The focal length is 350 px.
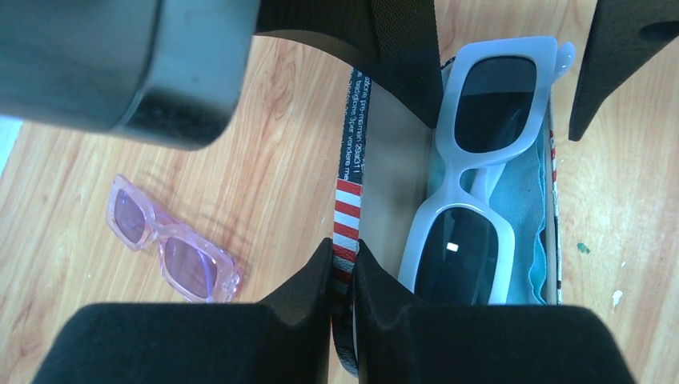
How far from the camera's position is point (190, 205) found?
0.893 ft

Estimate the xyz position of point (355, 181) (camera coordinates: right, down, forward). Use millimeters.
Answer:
(4, -5, 124)

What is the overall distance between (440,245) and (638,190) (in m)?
0.105

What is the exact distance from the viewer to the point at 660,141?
0.166m

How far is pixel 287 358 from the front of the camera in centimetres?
4.2

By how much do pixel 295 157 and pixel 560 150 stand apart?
0.162 metres

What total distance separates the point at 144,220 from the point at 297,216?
0.378 ft

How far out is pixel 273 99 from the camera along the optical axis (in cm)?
26.1

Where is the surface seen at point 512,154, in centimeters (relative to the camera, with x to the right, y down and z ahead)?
(6.8, -1.7, 14.1)

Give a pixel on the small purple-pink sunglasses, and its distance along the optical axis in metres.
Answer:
(173,252), 0.236 metres

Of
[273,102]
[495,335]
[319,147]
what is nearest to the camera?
[495,335]

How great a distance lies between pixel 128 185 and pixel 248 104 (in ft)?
0.361

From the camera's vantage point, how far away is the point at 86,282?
30.0 cm

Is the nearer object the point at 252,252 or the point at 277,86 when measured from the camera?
the point at 252,252

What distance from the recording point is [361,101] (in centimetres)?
13.1

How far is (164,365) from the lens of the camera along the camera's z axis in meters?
0.030

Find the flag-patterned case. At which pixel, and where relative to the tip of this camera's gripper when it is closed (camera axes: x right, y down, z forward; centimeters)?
(347, 201), offset (0.1, -1.6, -2.5)

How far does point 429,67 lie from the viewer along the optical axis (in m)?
0.147

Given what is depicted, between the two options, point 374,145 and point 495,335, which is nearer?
point 495,335
